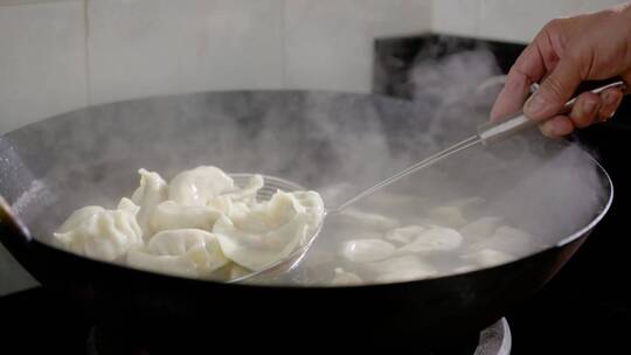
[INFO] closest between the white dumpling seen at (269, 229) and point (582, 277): The white dumpling seen at (269, 229).
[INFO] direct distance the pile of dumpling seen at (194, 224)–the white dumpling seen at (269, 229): 5.4 cm.
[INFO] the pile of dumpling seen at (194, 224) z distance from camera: 84.6 cm.
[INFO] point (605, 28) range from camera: 81.4 cm.
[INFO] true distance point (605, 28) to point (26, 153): 42.4 cm.
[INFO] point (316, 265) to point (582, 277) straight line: 28.2 cm.
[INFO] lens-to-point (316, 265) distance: 84.8 cm.
